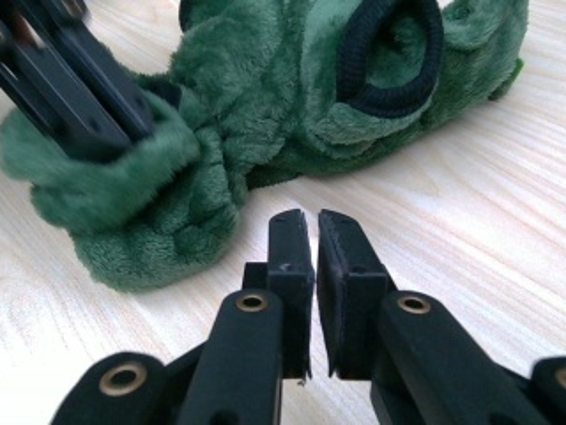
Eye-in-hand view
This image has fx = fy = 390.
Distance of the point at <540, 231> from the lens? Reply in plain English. The estimated depth of the point at <540, 231> from the camera is 6.6 inches.
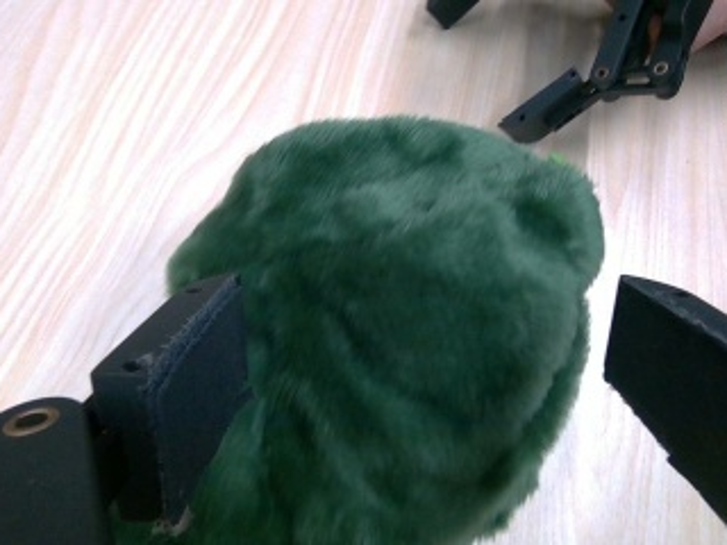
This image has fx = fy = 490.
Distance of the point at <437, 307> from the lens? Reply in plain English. The estimated depth of the point at <437, 307> from the camera is 4.4 inches.
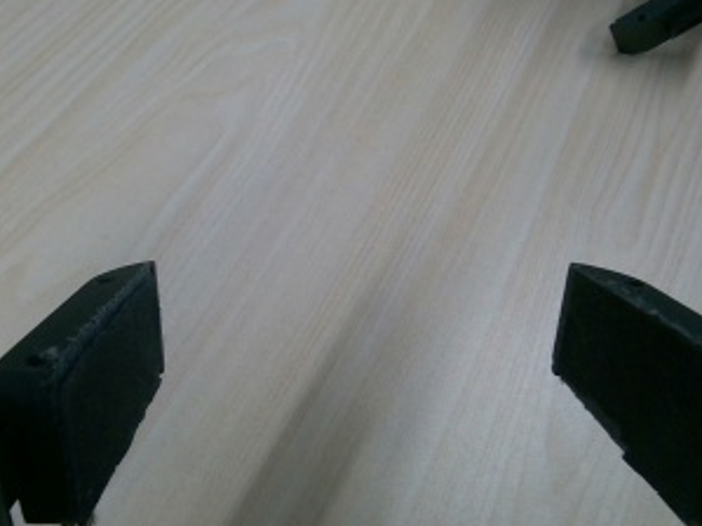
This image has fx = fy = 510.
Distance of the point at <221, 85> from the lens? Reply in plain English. The estimated depth of the point at <221, 85> from the camera is 8.3 inches.
